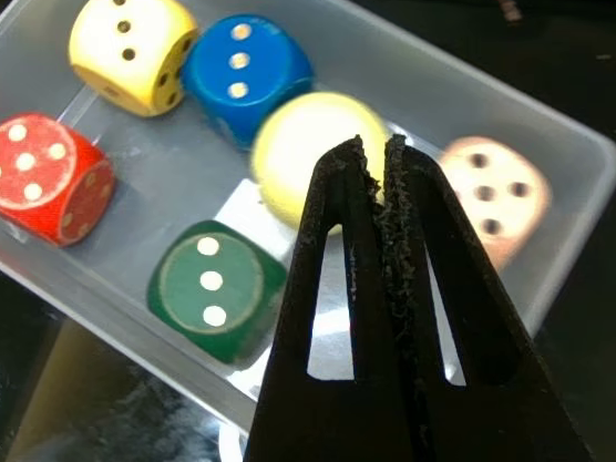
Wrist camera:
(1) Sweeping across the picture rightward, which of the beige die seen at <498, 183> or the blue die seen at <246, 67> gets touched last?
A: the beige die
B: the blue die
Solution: A
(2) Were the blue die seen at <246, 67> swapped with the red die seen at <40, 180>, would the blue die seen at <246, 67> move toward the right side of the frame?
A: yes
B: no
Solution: B
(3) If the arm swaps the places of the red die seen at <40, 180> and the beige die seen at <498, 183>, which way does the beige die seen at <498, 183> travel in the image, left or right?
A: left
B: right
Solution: A
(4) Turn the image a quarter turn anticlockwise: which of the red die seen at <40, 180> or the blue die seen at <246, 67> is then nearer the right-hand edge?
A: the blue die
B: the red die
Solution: B
